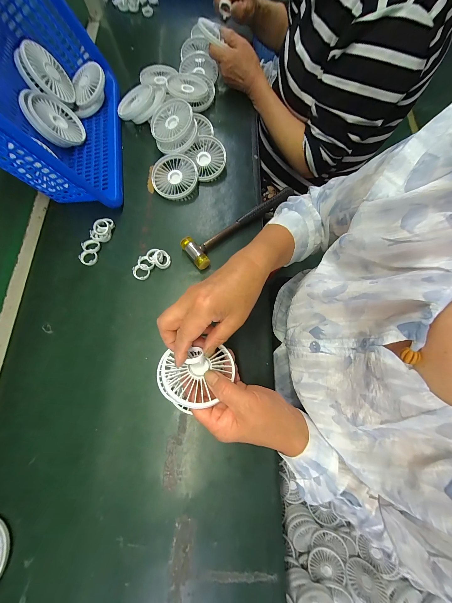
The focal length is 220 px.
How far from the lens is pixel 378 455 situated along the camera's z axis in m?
0.207

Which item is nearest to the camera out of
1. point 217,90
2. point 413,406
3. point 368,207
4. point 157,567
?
point 413,406

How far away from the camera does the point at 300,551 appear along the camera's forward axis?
589 mm

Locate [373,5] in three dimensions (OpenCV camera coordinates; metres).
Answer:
(0.251, -0.503, 0.367)

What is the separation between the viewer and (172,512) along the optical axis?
0.935ft

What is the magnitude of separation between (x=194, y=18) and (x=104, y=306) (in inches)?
30.08

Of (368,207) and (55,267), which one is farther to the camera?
(55,267)

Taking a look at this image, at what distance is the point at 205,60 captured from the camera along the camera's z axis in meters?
0.475

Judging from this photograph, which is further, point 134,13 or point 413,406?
point 134,13

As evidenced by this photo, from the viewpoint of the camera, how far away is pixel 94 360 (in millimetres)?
333

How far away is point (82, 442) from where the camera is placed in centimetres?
30.1

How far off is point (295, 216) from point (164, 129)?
316 mm

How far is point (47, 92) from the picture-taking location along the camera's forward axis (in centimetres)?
38.3

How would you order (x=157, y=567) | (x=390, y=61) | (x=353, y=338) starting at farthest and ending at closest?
(x=390, y=61) → (x=157, y=567) → (x=353, y=338)

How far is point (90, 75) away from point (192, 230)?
14.17 inches

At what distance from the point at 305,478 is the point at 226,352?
0.551 feet

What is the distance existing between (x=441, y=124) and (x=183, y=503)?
47.5cm

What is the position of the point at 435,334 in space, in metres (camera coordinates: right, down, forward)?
(0.167, 0.027, 0.171)

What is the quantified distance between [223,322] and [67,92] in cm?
54.4

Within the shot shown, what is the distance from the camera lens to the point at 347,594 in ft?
1.705

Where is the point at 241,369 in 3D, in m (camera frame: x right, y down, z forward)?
(0.024, 0.103, 0.328)

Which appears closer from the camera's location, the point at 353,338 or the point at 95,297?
the point at 353,338

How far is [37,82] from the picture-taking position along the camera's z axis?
372mm
